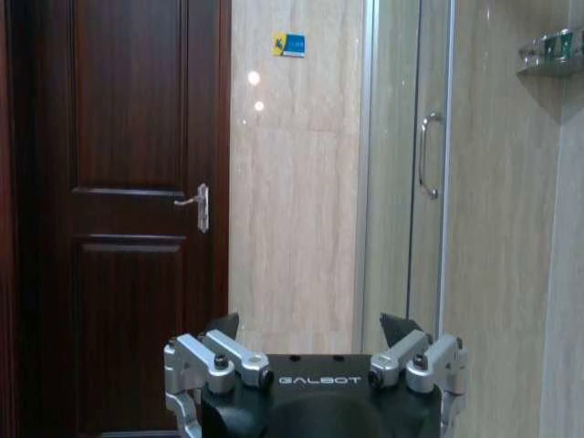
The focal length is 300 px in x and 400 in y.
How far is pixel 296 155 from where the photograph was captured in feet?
3.855

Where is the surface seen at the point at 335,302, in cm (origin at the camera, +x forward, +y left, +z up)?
(121.1, -16.2, -24.3)

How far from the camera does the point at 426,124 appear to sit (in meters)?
0.771

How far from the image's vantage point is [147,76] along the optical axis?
1.187m

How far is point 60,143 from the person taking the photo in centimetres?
115.2

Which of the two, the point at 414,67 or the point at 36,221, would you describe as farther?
the point at 36,221

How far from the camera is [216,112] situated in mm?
1123

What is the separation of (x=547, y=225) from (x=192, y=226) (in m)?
1.541

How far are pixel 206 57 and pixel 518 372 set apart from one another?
1689 millimetres

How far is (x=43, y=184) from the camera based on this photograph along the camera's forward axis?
45.15 inches

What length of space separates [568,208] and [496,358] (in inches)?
21.79

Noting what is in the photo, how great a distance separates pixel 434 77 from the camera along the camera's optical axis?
30.08 inches

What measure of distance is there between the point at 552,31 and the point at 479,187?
60.7cm

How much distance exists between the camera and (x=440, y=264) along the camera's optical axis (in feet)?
2.462

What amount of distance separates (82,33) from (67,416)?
3.794ft

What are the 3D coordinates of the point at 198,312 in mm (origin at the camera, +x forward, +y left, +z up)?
(1244, 411, -282)

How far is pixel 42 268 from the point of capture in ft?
3.798

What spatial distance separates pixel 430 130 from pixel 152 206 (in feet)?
3.417

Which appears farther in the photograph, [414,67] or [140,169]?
[140,169]

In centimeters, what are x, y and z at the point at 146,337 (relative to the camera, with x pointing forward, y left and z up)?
(122.5, 62.3, -35.6)

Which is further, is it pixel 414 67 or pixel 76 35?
pixel 76 35
